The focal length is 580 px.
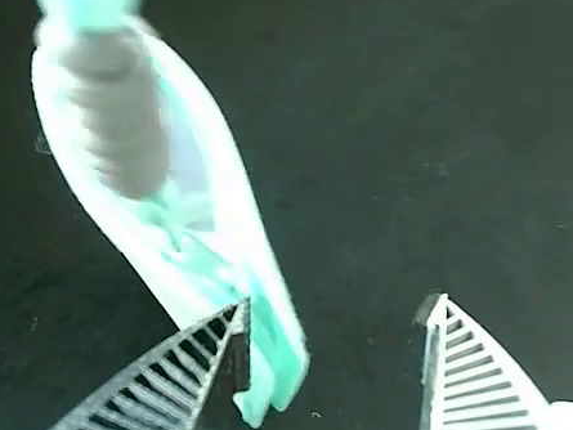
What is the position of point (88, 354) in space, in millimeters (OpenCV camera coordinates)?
(-107, 76, 317)

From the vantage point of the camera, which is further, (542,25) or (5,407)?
(542,25)

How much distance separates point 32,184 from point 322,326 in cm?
18.9

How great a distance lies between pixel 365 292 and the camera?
1.170ft

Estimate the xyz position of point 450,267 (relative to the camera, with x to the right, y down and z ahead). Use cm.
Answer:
(10.4, 3.3, 37.0)

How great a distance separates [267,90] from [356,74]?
64mm

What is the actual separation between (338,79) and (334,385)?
0.670 feet

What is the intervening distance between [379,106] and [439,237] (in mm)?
99

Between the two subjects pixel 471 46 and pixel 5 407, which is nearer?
pixel 5 407

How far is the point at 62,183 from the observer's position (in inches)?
13.70

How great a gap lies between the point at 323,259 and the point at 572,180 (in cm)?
18.6

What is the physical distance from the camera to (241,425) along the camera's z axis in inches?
12.57

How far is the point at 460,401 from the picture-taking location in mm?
95

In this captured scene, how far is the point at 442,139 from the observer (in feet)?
1.31

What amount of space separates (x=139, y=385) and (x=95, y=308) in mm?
241

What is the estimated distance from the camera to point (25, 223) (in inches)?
13.26

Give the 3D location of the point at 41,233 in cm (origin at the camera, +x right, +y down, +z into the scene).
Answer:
(-13.9, 1.1, 33.6)

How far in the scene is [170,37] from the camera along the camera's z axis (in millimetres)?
396

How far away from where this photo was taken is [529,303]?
14.57 inches

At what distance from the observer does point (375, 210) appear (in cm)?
37.6
